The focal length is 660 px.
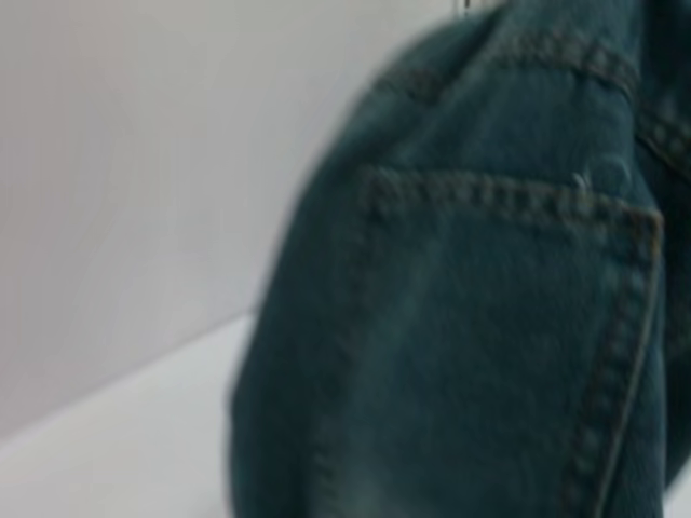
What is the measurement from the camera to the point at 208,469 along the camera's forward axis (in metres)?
0.394

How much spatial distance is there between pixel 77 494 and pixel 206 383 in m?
0.160

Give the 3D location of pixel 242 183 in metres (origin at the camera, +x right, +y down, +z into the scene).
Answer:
(-0.092, -0.075, 0.629)

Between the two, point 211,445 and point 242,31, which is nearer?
point 211,445

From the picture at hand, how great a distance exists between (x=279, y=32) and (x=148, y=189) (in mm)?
235

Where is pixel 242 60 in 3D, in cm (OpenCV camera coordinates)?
(-8.8, -18.4, 60.3)

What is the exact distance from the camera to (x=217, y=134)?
0.584 meters

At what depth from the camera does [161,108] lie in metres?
0.517

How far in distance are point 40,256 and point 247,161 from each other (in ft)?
0.798

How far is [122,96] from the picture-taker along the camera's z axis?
1.570 feet

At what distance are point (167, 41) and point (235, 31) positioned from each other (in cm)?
9.2

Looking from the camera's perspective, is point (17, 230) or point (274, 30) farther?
point (274, 30)

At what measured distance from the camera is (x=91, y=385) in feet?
1.602

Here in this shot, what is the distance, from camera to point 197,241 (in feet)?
1.905

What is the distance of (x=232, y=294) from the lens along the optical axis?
0.642 metres

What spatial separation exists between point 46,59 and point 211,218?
0.684 ft

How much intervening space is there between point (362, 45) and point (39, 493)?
63.2cm

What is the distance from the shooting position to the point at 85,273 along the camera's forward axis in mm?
472

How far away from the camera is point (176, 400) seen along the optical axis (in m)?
0.486

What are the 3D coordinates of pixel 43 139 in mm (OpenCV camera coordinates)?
(-188, -78, 423)
